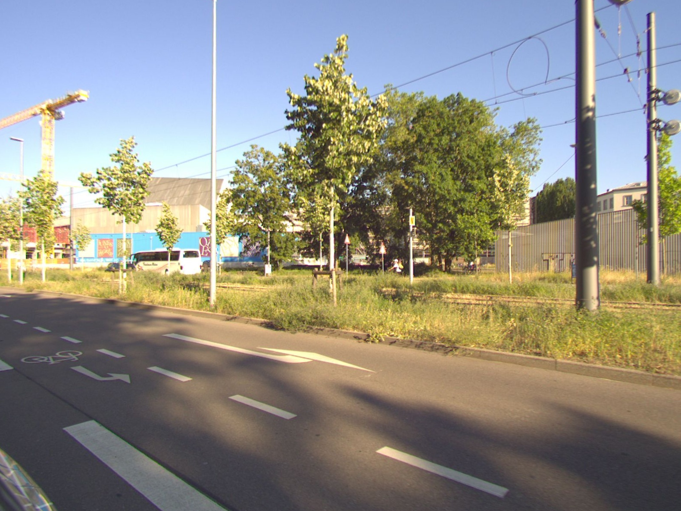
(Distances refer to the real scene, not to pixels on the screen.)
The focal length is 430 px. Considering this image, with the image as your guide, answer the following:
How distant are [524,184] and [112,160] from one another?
16.8 m

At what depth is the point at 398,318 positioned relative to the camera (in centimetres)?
824

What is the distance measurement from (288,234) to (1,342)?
1510 inches

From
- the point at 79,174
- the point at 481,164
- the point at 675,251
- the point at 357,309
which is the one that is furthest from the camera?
the point at 481,164

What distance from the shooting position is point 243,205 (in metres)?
48.8

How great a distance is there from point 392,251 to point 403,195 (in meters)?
8.18

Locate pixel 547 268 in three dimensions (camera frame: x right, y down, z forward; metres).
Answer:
(17.96, 1.08, 36.96)

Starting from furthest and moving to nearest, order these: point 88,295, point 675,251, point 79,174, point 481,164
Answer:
point 481,164, point 675,251, point 88,295, point 79,174

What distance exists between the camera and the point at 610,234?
33.5 m

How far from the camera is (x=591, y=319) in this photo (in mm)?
7090

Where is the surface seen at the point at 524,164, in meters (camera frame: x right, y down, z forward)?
(22.68, -10.83, 52.40)

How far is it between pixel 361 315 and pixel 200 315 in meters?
4.17

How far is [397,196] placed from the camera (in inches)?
1540

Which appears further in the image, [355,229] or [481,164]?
[355,229]

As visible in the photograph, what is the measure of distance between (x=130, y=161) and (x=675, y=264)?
35255 millimetres

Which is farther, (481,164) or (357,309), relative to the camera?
(481,164)

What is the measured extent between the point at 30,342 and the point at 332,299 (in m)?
5.70

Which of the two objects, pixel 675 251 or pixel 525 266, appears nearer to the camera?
pixel 675 251

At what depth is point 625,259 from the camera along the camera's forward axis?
108 feet

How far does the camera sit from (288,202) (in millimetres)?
45868

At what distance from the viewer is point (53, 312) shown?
1282cm

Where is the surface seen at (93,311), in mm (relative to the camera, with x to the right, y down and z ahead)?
(-7150, 1580, 12643)

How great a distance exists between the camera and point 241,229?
4781cm
